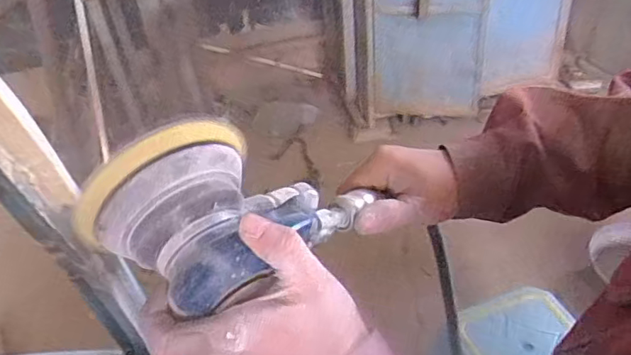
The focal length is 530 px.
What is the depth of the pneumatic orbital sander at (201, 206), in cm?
33.3
